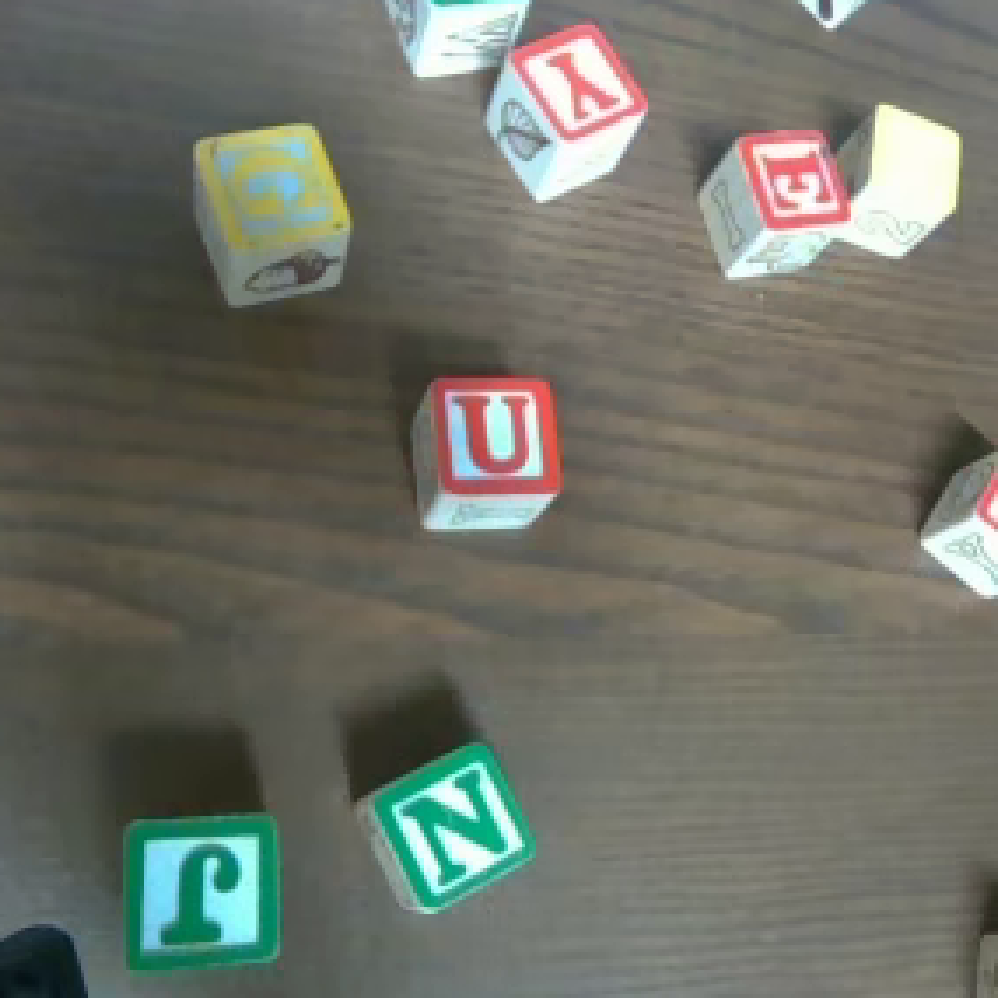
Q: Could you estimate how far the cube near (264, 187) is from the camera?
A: 27.2 cm
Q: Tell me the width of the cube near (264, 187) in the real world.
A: 3.4 cm
